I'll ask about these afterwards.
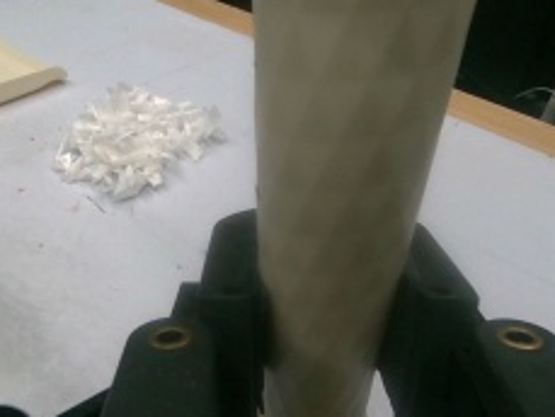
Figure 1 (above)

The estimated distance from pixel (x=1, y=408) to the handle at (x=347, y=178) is 5.0cm.
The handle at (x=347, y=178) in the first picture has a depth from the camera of 6.6cm.
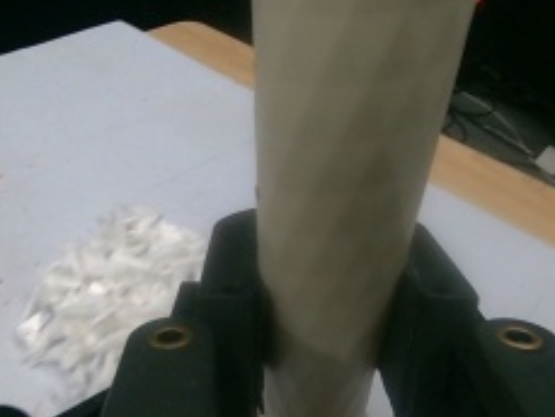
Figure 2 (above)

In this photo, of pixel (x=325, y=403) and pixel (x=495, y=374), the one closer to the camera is pixel (x=495, y=374).
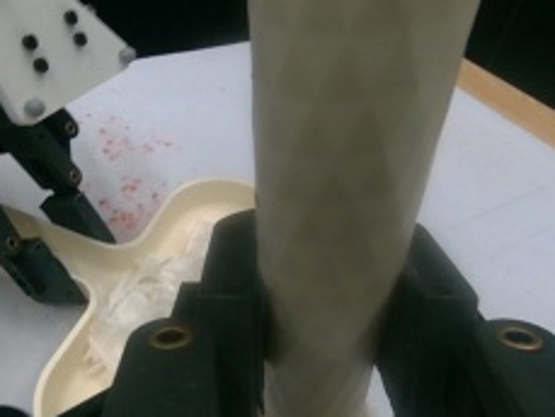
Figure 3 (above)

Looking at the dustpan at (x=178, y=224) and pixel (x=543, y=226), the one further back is pixel (x=543, y=226).
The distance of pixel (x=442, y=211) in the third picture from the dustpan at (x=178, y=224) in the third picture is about 16.9cm.
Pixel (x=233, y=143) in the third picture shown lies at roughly 37.0cm from the camera.
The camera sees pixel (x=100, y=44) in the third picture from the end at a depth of 53.7cm.
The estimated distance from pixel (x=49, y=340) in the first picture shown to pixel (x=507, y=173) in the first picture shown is 34.2cm.
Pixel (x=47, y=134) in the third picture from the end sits 40.5cm from the camera.
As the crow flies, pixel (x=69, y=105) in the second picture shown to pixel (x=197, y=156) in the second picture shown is 13.5cm.
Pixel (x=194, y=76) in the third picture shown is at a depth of 44.0cm.
